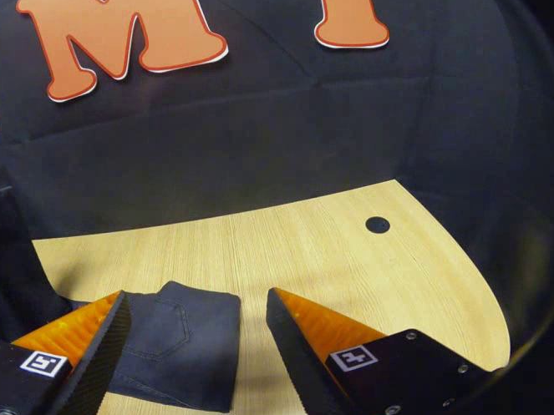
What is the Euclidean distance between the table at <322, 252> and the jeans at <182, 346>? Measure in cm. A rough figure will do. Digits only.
31

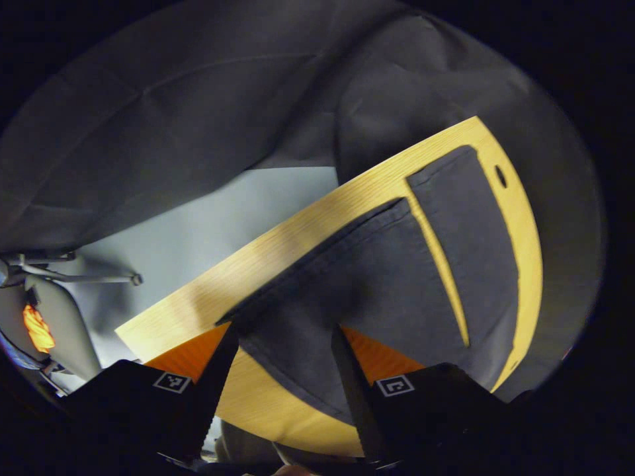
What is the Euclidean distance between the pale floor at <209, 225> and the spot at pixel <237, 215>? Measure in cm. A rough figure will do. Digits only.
15

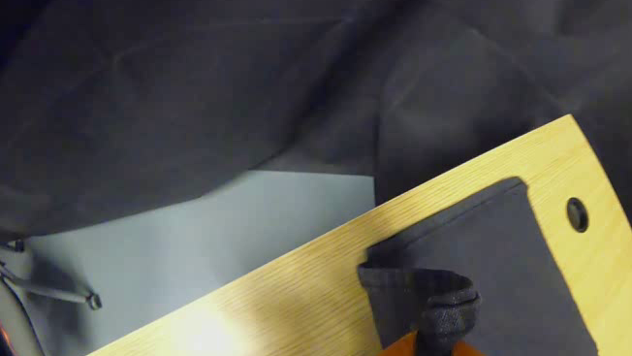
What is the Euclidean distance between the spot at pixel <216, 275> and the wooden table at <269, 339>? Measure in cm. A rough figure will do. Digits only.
87

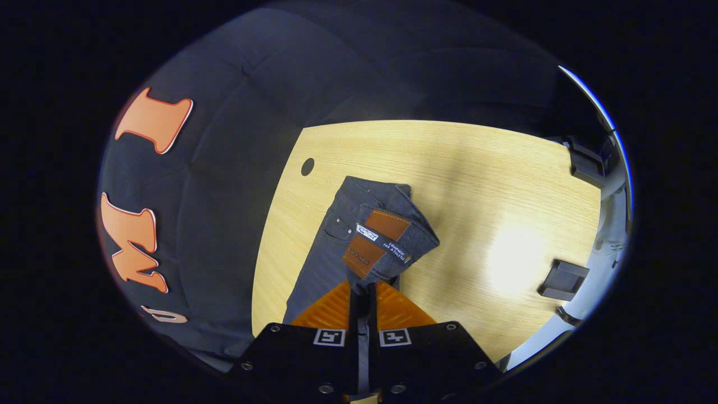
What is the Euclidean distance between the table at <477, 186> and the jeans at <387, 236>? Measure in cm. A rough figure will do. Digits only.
19

